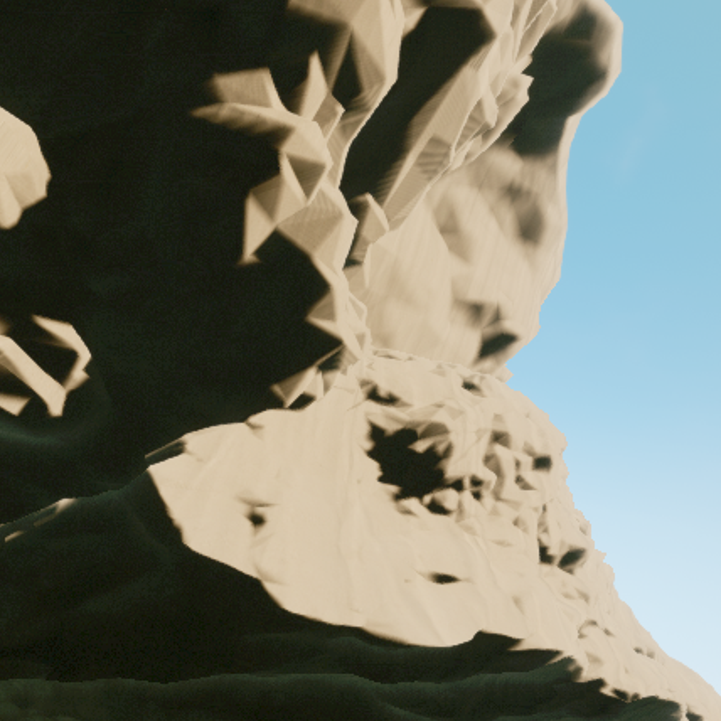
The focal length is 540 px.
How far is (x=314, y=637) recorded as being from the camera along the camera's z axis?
8657mm

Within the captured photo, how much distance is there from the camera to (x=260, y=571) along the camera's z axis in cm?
808

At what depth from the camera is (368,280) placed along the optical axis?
20.5 meters

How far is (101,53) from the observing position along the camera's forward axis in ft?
33.8

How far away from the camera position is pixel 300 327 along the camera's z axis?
1285cm

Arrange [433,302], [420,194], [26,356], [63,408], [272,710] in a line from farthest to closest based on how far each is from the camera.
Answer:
[433,302], [420,194], [272,710], [63,408], [26,356]

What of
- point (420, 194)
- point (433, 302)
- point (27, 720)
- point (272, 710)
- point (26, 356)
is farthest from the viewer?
point (433, 302)

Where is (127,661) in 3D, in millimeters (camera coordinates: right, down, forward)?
(-3613, 4660, 7847)

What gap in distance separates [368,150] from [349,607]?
12791mm

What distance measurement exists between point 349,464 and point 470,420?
165 inches

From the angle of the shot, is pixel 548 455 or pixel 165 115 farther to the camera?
pixel 548 455

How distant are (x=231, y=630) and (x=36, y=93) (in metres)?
11.0

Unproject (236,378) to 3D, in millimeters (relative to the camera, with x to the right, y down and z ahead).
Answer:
(-3037, 444, 12792)

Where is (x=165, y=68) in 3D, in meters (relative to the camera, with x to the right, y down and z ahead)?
(-4.01, -5.97, 10.76)

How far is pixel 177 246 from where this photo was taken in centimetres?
1156

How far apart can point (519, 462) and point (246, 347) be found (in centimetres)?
854

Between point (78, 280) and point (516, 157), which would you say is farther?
point (516, 157)

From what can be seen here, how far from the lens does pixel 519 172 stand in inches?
1083

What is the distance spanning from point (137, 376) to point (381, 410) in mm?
7119

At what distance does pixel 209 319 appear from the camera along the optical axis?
40.1ft

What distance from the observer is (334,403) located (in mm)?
15417

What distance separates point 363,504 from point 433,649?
3312mm

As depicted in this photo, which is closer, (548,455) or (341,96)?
(341,96)
